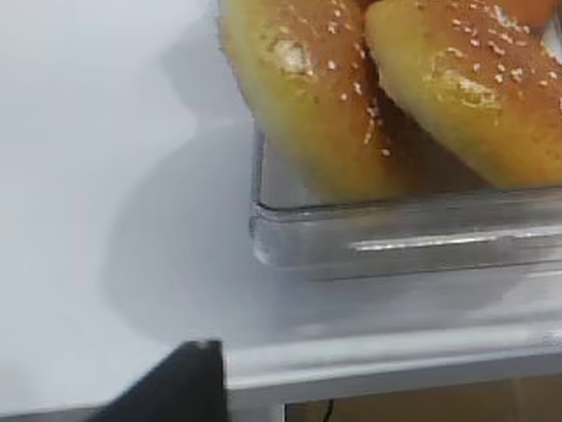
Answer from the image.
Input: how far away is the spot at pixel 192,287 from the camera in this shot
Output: 12.2 inches
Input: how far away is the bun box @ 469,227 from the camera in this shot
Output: 10.1 inches
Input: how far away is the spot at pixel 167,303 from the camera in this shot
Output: 12.2 inches
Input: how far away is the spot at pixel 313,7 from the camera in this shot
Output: 10.5 inches
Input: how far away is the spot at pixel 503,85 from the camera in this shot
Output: 10.0 inches
